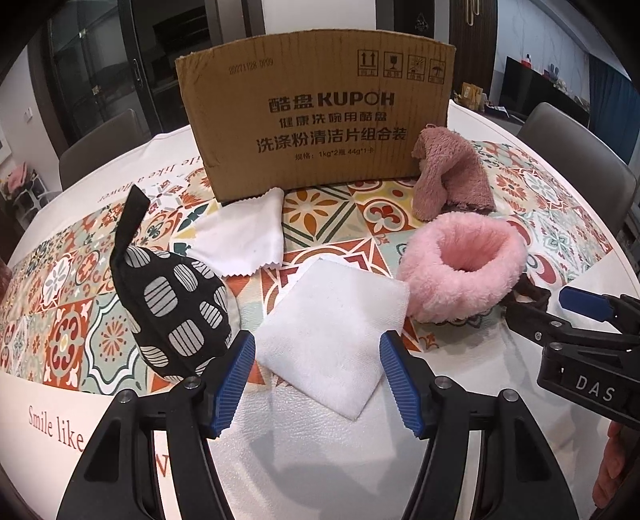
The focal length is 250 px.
So is the point at (391,209) further from the camera than 0.41 meters, would you say? (Y/N)
Answer: N
From the camera, how far is the point at (263,250) in m? Just the number.
Answer: 0.18
Is the point at (388,367) more distant from the camera than 0.2 meters? (Y/N)
Answer: N
